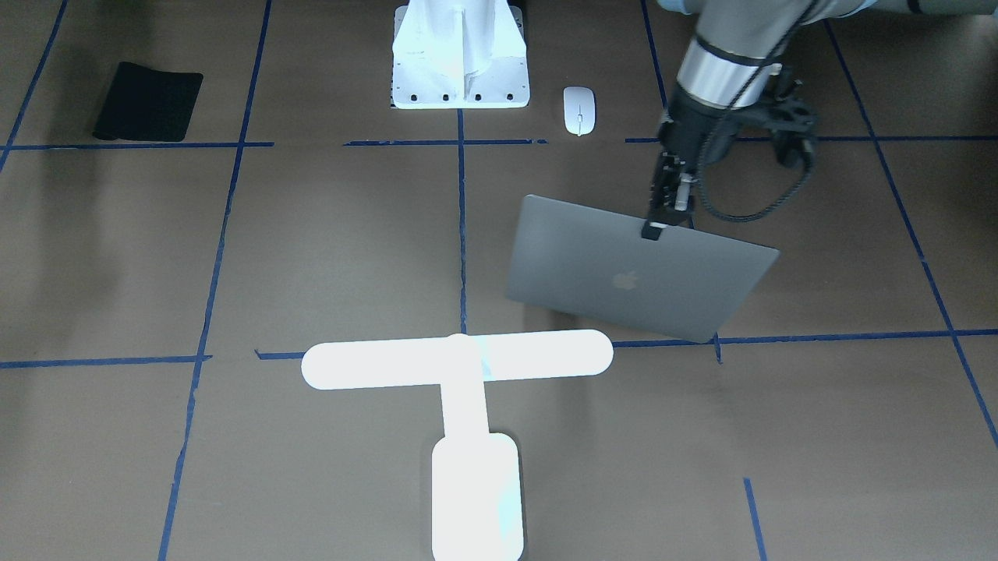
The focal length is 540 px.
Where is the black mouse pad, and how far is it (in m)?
(142, 103), 0.998 m
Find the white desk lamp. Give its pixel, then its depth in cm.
(476, 509), 42.5 cm
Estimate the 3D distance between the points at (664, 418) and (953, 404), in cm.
45.9
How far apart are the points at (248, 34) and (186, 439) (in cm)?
78.9
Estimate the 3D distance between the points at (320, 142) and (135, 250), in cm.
35.1
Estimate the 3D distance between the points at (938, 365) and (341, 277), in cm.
97.0
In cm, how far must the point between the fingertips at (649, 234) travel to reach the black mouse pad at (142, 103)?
95.6
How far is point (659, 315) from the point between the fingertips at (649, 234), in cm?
15.2
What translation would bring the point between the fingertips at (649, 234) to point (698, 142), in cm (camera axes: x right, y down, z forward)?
0.9, -7.5, -13.4
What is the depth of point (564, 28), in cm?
112.8
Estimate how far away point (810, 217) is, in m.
0.967
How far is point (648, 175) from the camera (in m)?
0.985
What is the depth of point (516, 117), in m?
1.028
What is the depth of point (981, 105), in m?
1.100
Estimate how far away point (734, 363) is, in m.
0.846
